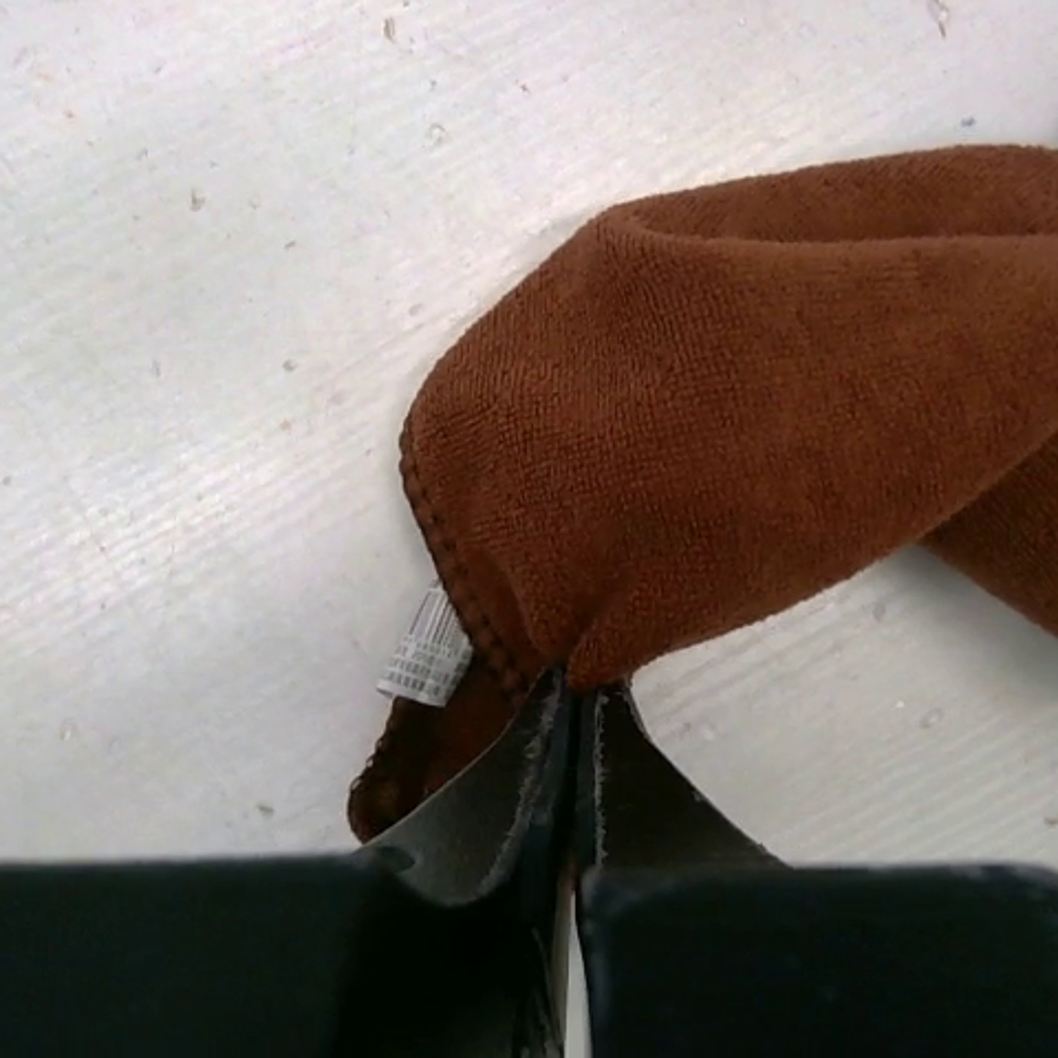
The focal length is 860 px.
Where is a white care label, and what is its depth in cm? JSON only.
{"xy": [428, 666], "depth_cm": 15.1}
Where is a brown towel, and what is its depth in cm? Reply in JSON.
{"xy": [765, 384], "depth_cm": 12.7}
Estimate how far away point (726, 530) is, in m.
0.130
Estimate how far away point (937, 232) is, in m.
0.145
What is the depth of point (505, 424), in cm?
13.8
